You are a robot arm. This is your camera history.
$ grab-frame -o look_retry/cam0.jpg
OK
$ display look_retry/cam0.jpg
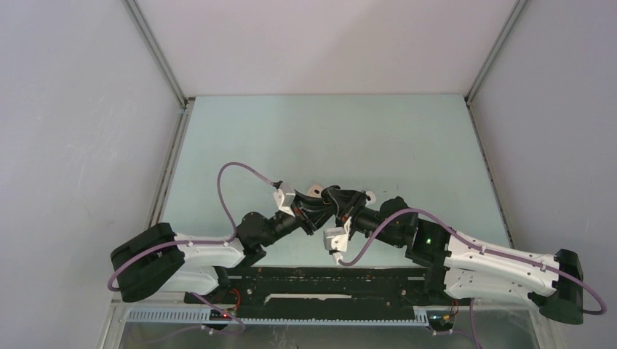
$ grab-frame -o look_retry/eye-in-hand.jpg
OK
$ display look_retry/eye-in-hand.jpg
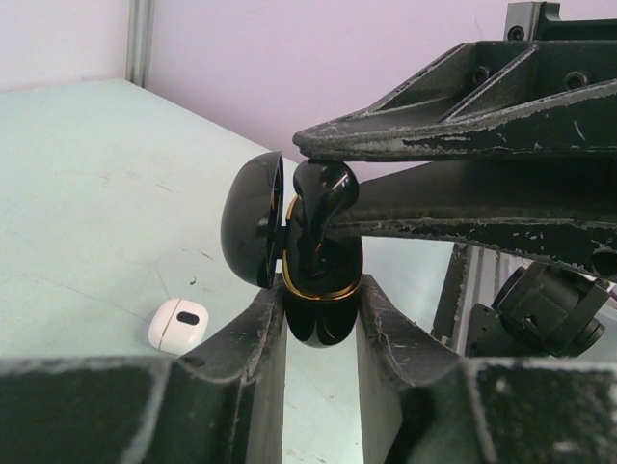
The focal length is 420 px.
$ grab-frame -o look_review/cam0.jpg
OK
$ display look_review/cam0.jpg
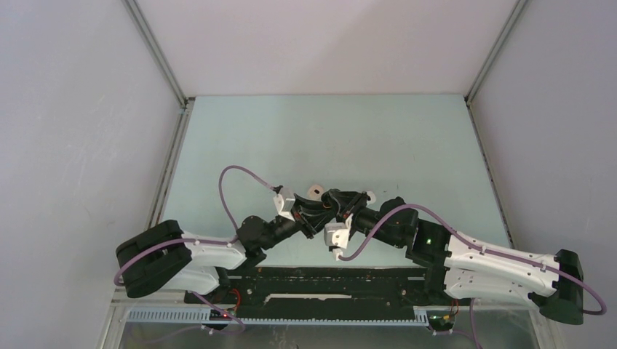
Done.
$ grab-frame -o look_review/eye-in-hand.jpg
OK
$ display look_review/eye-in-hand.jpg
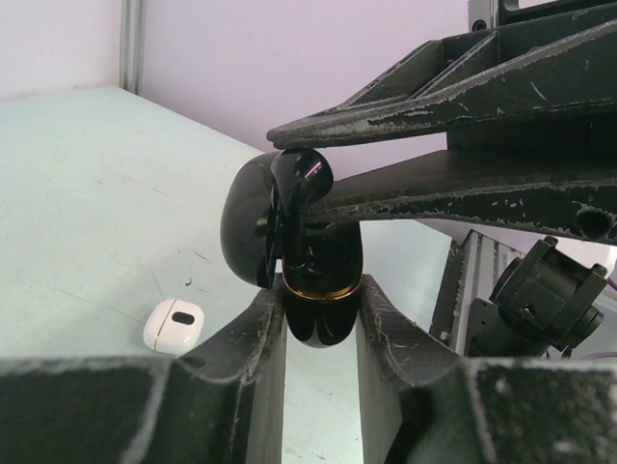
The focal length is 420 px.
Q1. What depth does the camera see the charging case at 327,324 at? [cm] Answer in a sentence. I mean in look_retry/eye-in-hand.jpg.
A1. From the lens, the charging case at 327,324 is about 11.5 cm away.

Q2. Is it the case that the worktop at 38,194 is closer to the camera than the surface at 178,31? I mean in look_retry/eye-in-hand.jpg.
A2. yes

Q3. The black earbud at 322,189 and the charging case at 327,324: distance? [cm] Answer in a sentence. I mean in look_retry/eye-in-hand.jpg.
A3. The black earbud at 322,189 and the charging case at 327,324 sit about 3.9 cm from each other.

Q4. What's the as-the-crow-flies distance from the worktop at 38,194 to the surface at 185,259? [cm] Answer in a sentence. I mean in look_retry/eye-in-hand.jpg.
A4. The distance of the worktop at 38,194 from the surface at 185,259 is about 18.5 cm.

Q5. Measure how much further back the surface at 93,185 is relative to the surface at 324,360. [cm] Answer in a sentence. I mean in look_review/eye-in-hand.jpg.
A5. Taking the surface at 324,360 as the reference, the surface at 93,185 is farther away by 13.7 cm.

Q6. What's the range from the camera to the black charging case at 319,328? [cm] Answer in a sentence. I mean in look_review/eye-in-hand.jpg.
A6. From where the picture was taken, the black charging case at 319,328 is about 11.7 cm away.

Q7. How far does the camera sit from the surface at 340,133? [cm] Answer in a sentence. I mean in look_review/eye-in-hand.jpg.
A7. The camera is separated from the surface at 340,133 by 10.1 cm.

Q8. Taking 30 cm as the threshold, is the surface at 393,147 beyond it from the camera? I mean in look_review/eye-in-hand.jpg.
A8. yes

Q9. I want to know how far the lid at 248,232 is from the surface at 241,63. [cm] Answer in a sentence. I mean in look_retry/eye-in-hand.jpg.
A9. The surface at 241,63 lies at a distance from the lid at 248,232 of about 72.7 cm.

